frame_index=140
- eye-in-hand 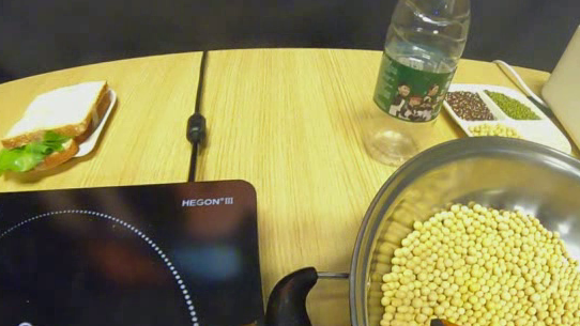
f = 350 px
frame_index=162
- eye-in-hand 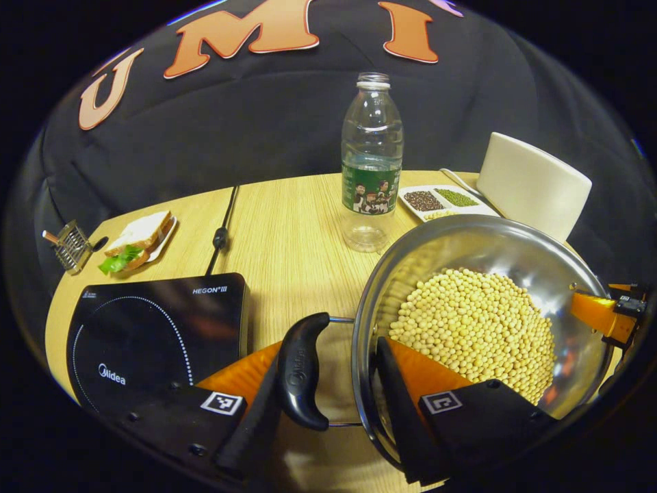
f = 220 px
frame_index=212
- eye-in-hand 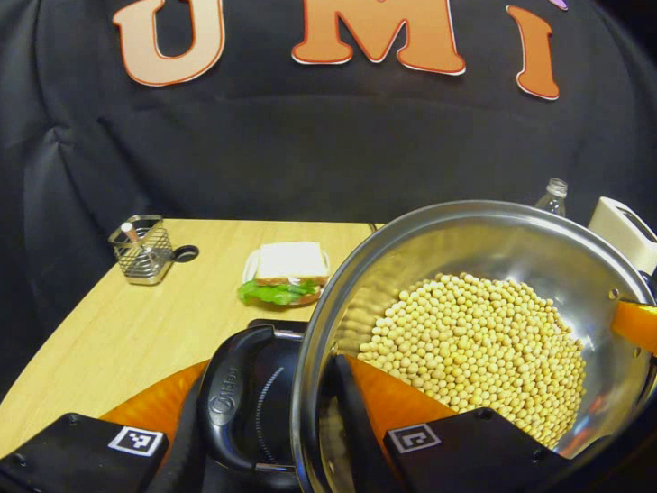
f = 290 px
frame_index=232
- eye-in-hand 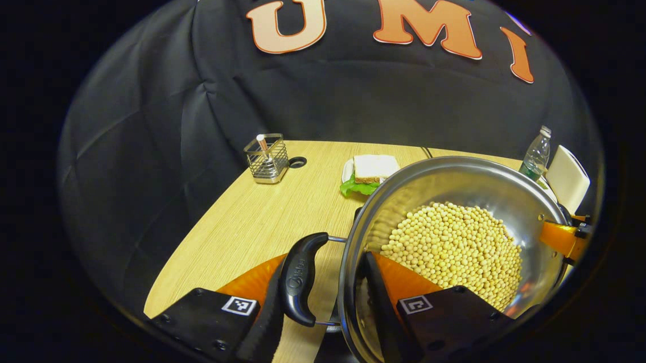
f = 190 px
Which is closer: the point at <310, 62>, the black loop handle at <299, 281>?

the black loop handle at <299, 281>

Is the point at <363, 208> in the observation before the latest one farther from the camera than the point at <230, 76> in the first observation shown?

yes

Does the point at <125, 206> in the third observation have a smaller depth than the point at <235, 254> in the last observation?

no

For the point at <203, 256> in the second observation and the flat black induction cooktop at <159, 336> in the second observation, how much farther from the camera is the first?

roughly 13 cm

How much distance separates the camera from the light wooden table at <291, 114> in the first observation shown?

roughly 34 cm

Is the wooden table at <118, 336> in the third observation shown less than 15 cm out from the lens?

no

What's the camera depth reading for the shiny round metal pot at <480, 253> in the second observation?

roughly 16 cm

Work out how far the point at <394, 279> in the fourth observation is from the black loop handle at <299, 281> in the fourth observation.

roughly 6 cm

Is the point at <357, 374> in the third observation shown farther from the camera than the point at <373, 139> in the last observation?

no

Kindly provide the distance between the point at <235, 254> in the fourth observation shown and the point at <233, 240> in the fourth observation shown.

roughly 3 cm

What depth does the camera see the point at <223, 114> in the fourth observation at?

roughly 58 cm

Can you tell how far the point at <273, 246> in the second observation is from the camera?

roughly 27 cm

